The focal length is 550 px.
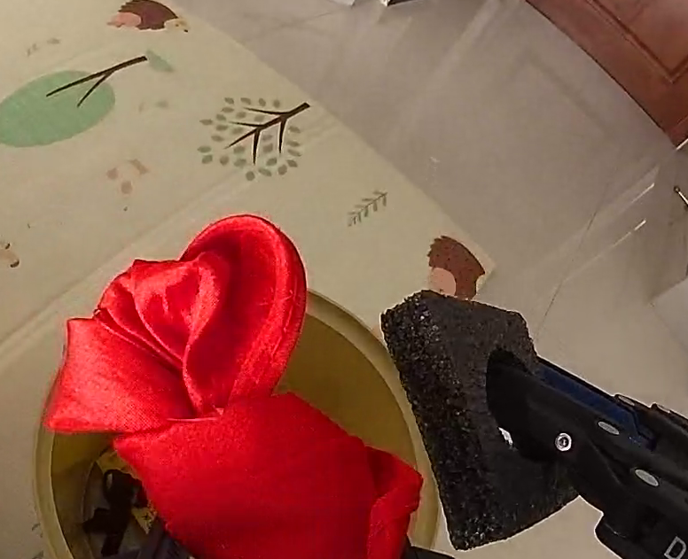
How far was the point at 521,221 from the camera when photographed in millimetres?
1095

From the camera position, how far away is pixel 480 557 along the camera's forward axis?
0.683 m

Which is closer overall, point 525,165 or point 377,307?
point 377,307

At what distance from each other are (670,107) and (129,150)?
209.5cm

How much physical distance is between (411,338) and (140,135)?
75.9cm

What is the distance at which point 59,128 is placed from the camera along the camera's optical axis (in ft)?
2.384

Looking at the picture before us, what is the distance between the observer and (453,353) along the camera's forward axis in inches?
5.32

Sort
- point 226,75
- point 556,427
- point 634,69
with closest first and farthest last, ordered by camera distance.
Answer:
point 556,427 → point 226,75 → point 634,69

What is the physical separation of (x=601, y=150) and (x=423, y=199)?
2.895 ft

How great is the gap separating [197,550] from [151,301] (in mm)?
48

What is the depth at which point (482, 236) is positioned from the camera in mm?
1006

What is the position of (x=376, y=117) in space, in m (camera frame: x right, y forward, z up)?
(0.069, 1.060, 0.325)

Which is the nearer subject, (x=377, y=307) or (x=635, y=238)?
(x=377, y=307)

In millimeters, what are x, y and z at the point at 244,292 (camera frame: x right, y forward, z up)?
(-19, 102, -2)

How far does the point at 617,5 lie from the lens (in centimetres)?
179.0

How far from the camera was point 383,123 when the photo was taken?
1.056 m

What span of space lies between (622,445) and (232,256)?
10.3 centimetres

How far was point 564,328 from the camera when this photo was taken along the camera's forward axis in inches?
38.81

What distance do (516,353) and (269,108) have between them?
0.852 metres

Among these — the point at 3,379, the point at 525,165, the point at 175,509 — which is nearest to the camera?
the point at 175,509

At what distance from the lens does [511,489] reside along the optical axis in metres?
0.123

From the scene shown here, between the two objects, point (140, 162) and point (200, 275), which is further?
point (140, 162)

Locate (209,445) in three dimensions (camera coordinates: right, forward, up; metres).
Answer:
(-0.023, 0.088, -0.028)
